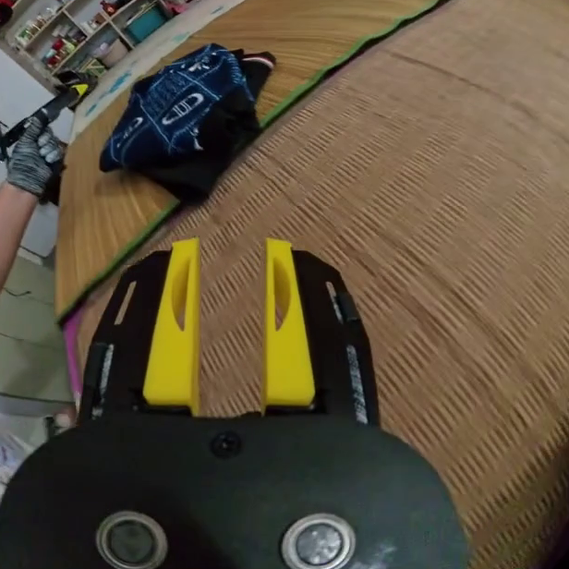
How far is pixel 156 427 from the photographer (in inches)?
1.87

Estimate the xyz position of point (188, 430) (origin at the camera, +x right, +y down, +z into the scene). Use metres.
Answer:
(-0.018, 0.032, 0.049)

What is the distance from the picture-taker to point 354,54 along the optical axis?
37.1cm

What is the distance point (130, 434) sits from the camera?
0.045 m

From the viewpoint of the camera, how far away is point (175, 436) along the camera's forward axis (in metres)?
0.047

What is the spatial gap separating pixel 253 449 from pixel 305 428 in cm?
1.2

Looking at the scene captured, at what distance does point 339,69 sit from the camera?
1.209 ft

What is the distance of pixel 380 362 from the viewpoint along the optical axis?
0.229 metres

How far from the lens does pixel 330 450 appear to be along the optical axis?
50 mm

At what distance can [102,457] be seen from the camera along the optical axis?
1.55 inches

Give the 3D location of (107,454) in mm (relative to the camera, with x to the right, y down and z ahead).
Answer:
(-34, 38, 40)

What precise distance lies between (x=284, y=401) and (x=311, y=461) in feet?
0.065

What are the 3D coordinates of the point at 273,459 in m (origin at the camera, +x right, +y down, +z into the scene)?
(-0.001, 0.036, 0.048)

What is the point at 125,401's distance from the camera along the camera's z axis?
2.19 inches
